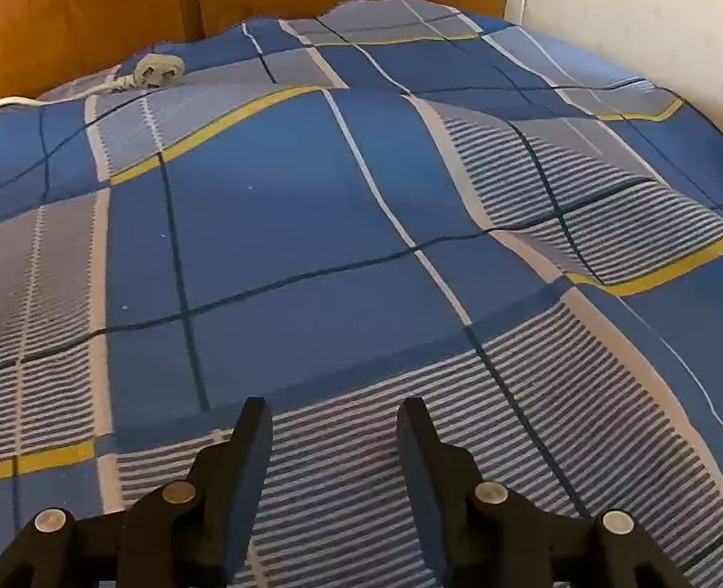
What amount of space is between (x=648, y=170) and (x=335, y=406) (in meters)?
0.26

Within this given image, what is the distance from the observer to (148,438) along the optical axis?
0.12 metres

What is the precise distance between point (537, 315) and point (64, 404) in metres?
0.18

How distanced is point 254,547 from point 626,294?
17.6cm

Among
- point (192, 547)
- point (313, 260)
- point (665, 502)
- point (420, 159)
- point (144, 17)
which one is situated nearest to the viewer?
point (192, 547)

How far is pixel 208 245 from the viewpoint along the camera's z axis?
179 millimetres

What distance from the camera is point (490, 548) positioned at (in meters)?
0.07

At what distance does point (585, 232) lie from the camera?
0.614ft

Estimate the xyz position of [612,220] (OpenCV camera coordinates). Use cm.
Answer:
(12.1, -3.4, 18.2)

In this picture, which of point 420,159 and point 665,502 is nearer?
point 665,502

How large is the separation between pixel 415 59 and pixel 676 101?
0.24m

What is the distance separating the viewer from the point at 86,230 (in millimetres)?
184

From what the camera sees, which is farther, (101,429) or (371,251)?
(371,251)

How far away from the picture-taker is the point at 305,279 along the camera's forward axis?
6.66 inches

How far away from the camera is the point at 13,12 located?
9.59 inches

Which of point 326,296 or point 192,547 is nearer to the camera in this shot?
point 192,547

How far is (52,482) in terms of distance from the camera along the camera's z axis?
108mm

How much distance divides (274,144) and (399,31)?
24.8cm

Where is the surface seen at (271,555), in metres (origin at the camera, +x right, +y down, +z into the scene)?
(-0.024, 0.072, 0.103)

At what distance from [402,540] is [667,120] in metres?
0.38

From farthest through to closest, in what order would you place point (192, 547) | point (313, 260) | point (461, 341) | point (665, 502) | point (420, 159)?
point (420, 159) → point (313, 260) → point (461, 341) → point (665, 502) → point (192, 547)

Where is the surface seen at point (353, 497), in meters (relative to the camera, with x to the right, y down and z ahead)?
(-0.002, 0.059, 0.116)

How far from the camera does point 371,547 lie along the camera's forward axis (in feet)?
0.35
